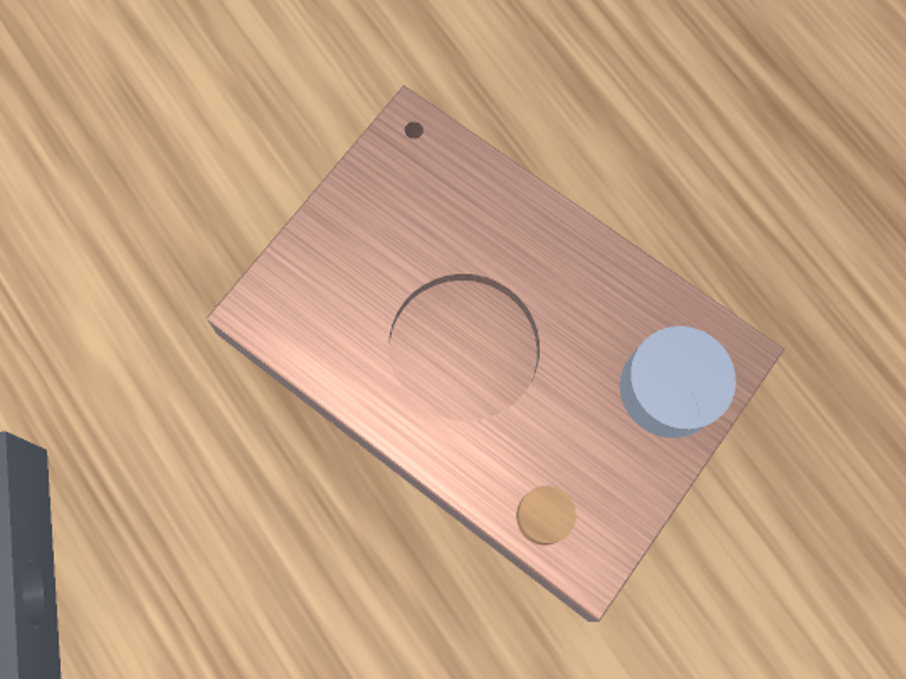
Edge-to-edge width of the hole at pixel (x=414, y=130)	6 mm
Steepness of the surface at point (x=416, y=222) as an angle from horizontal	0 degrees
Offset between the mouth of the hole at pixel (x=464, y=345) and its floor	7 mm
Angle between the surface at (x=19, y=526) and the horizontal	90 degrees
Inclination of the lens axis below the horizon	76 degrees
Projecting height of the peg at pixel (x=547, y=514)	9 mm
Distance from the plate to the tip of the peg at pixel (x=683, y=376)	16 mm
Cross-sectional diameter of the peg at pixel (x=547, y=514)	15 mm
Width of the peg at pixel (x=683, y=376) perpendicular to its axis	28 mm
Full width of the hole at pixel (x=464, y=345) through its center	43 mm
